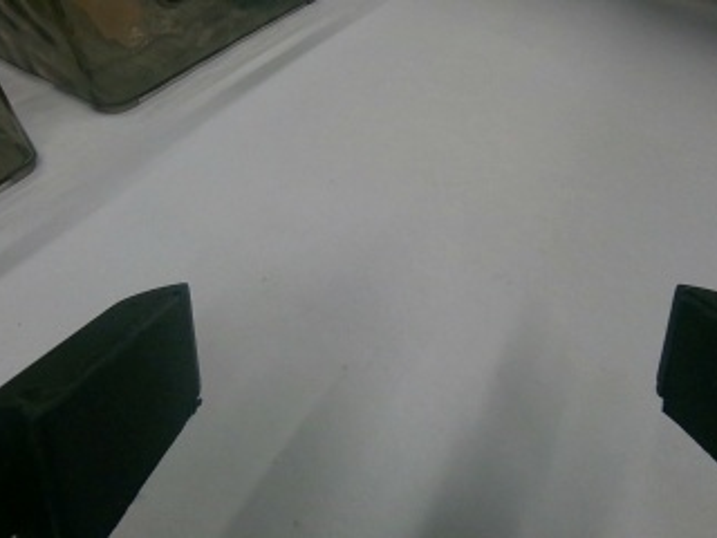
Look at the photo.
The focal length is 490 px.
### The surface at [444, 440] vs the surface at [119, 135], which is nearer the lens? Answer in JSON.
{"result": "surface at [444, 440]"}

### How far back from the lens is the surface at [447, 323] in millimetres? Answer in JSON.
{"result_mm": 151}

### distance camera the surface at [135, 348]
Measure in millimetres. Answer in JSON.
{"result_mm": 70}

### what is the distance from camera to the surface at [688, 135] minus the distance to the surface at [261, 460]
Measure in millimetres. Answer in JSON.
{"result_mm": 101}

### what is distance of the surface at [518, 90] to the camera
Measure in millimetres. Answer in JSON.
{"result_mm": 236}

### If I drew a straight line from the surface at [119, 135] to the surface at [518, 90], how long would it be in millimetres? Answer in JSON.
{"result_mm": 181}

